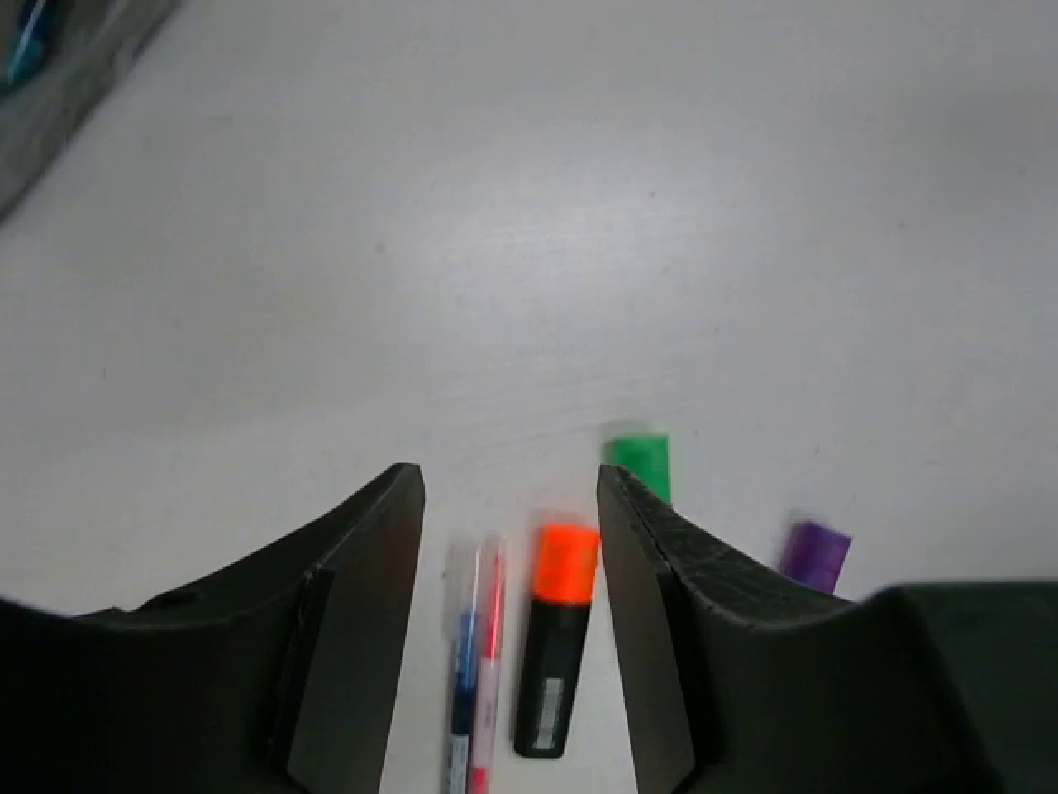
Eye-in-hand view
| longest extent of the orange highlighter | 10.5cm |
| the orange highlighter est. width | 2.6cm |
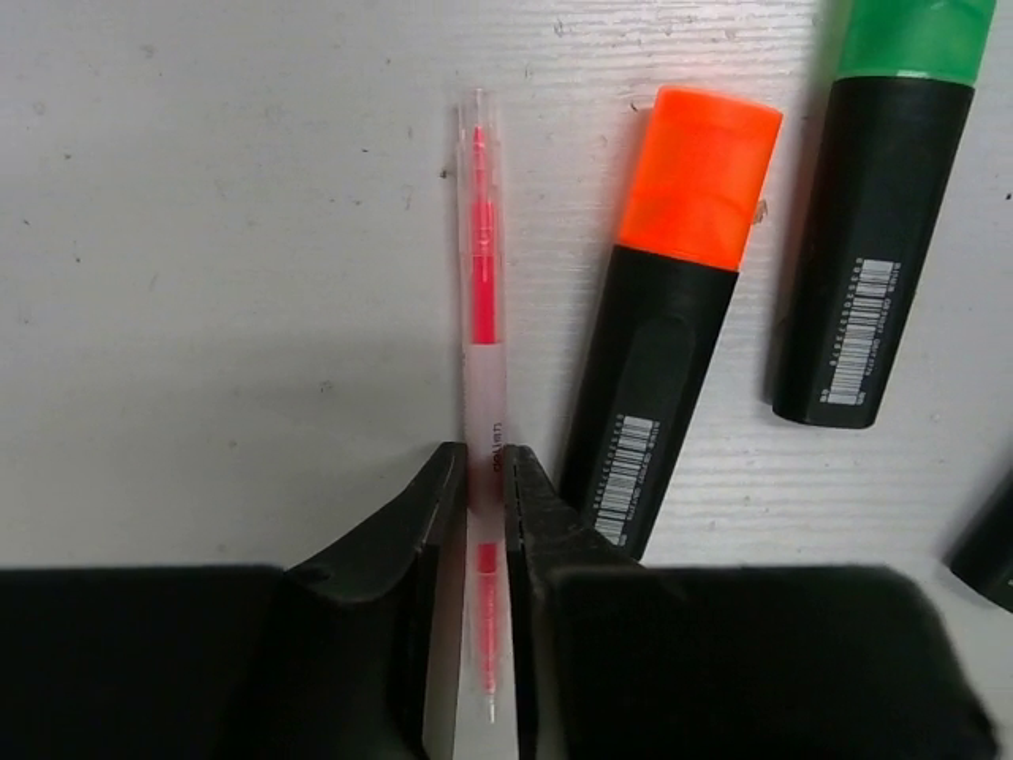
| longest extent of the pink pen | 16.2cm |
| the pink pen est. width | 1.0cm |
